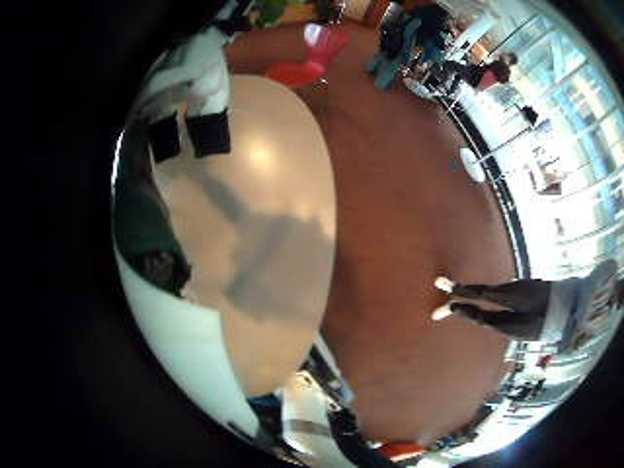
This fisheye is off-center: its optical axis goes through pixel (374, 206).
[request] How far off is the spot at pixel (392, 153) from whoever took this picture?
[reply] Looks like 141 cm.
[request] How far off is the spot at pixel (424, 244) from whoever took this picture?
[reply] Looks like 123 cm.
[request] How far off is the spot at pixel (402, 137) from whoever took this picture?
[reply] Looks like 154 cm.
